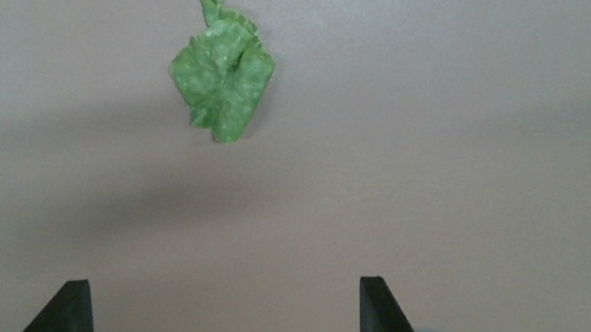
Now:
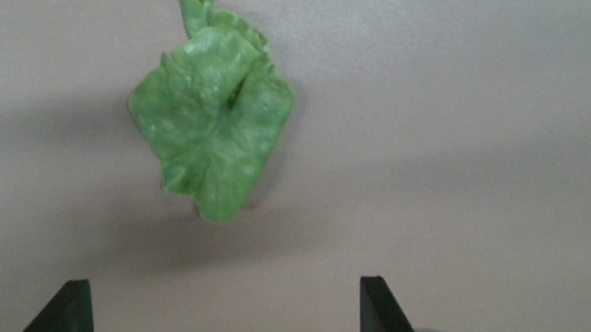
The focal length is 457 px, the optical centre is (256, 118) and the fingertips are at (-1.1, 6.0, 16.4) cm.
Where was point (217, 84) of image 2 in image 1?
[226, 55]
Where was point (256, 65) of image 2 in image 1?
[250, 43]
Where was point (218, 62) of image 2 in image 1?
[226, 42]
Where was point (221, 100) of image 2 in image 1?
[229, 66]
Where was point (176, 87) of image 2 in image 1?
[199, 58]
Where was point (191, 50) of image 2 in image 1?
[209, 34]
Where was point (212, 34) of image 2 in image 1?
[222, 24]
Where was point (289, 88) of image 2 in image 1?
[271, 58]
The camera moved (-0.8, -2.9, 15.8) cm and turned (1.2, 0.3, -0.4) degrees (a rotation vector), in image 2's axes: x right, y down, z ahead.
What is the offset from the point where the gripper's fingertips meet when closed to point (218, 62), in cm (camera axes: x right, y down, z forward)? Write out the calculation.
Same point in image 1: (226, 42)
Lens distortion: small, but there's too little parallax to triangulate reliably
Depth by eye ≈ 25.5 cm
Right of the camera = (x − centre x) × depth / focal length = (218 − 256) × 25.5 / 457 = -2.1 cm
Down from the camera = (y − centre y) × depth / focal length = (62 − 118) × 25.5 / 457 = -3.1 cm
From the fingertips = (right, down, depth) − fingertips = (-2.1, -3.1, 25.5) − (-1.1, 6.0, 16.4) = (-1.0, -9.1, 9.1) cm
Would the fingertips close on that exact spot? no
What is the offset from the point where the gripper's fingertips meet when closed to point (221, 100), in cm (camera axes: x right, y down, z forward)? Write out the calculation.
Same point in image 1: (229, 66)
Lens distortion: small
Without the rotation = (229, 66) rotated by (-1.2, -0.3, 0.4) degrees = (227, 75)
Shift in y = 75 − 100 = -25 px
Pixels from centre = 75 − 118 = -43 px
Depth = (focal length × move down − pixels from centre × move ahead) / shift = (457 × (-2.9) − (-43) × 15.8) / (-25) = (-1325.3 − (-679.4)) / (-25) = -645.9 / (-25) = 25.8 cm
Right of the camera = (x − centre x) × depth / focal length = (221 − 256) × 25.8 / 457 = -2.0 cm
Down from the camera = (y − centre y) × depth / focal length = (100 − 118) × 25.8 / 457 = -1.0 cm
From the fingertips = (right, down, depth) − fingertips = (-2.0, -1.0, 25.8) − (-1.1, 6.0, 16.4) = (-0.9, -7.0, 9.4) cm
Would the fingertips close on that exact spot? no
